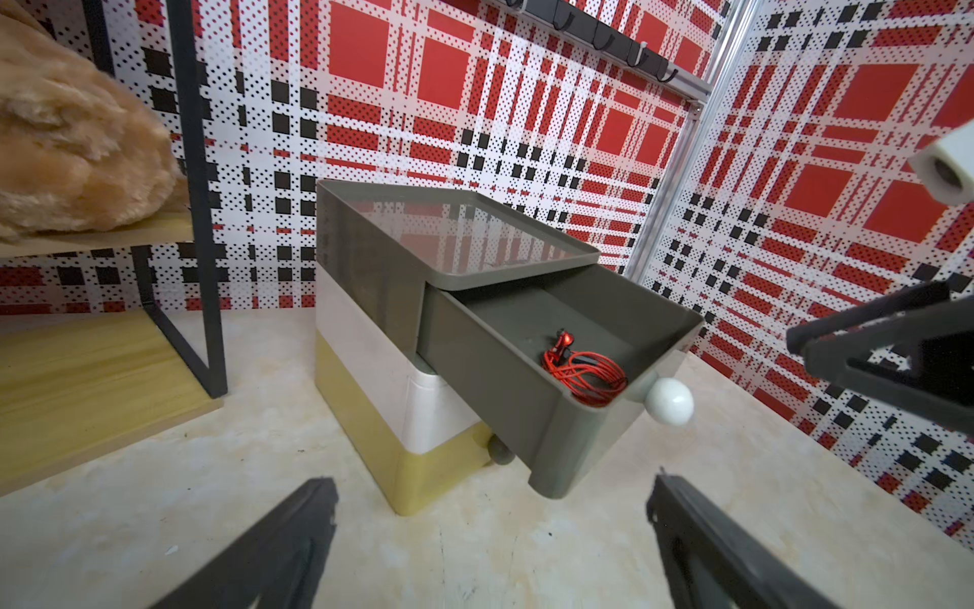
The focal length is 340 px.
- offset to the tan plush toy located at <89, 172>, gripper frame: left 8.6 in, up 2.5 in and forward 5.2 in
- forward reach from fingertips to the drawer located at <512, 394>: 3.1 in
- the drawer located at <512, 394> offset from gripper (L/R): right 0.4 in
